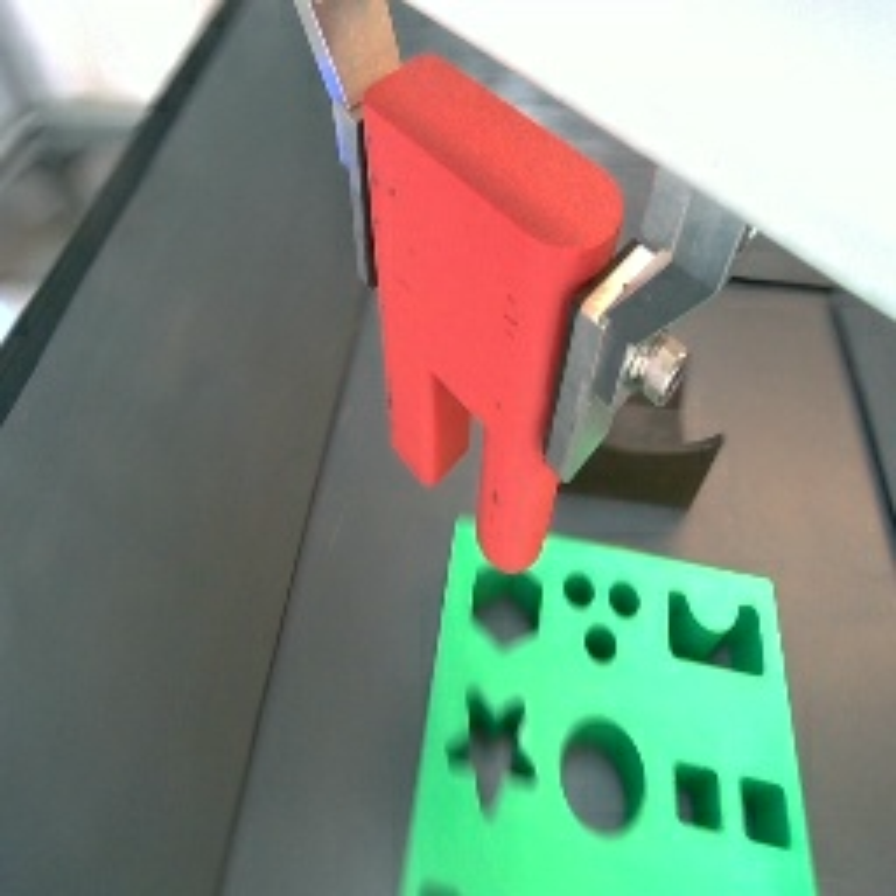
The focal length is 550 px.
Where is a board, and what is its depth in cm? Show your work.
Pixel: (603, 719)
Opposite edges: (428, 707), (789, 707)
Span in pixels = 789 - 428 = 361 px
Real span ≈ 23.3 cm
Distance from the camera = focal length * real span / span in pixels = 550 * 23.3 / 361 = 35.5 cm
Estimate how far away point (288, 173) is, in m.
0.546
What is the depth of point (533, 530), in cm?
17.5
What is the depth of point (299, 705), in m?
0.409
